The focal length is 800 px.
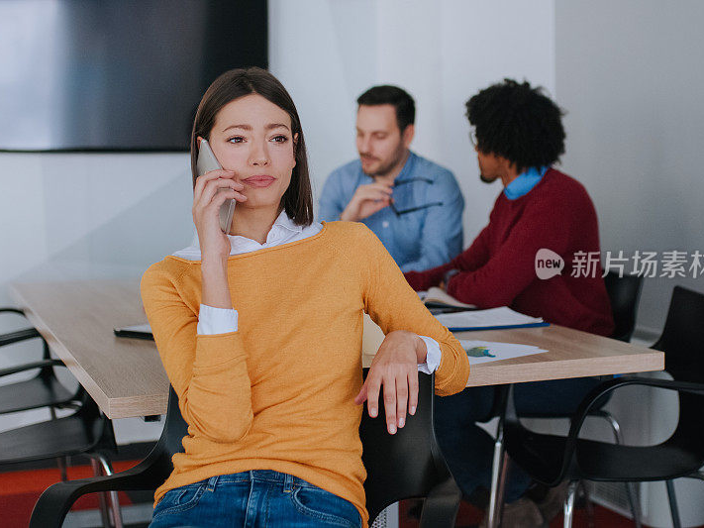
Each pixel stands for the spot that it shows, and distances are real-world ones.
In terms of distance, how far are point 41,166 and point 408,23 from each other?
1936 mm

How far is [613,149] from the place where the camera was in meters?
3.05

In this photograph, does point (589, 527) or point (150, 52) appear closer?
point (589, 527)

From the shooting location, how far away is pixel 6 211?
347 centimetres

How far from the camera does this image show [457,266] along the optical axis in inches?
114

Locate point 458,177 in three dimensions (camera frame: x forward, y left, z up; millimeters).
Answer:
(4058, -546, 440)

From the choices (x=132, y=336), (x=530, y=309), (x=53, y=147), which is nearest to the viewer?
(x=132, y=336)

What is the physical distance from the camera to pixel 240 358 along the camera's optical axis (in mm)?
1209

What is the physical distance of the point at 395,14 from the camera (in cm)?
408

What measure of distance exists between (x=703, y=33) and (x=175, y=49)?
2229mm

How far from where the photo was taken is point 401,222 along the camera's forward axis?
3.39 m

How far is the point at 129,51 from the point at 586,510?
2.70 meters

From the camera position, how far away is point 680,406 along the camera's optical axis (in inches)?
81.9

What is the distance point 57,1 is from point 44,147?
0.63m

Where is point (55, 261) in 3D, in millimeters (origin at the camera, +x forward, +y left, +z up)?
(3562, 1321, 13)

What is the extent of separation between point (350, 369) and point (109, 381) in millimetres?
500

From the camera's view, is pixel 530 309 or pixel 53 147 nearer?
pixel 530 309

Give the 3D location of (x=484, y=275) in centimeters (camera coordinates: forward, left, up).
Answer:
(238, -40, -4)

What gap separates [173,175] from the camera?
3710 millimetres

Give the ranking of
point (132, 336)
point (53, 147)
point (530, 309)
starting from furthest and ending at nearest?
point (53, 147) → point (530, 309) → point (132, 336)

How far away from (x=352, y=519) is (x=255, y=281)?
419 mm

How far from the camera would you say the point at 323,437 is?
1289 mm
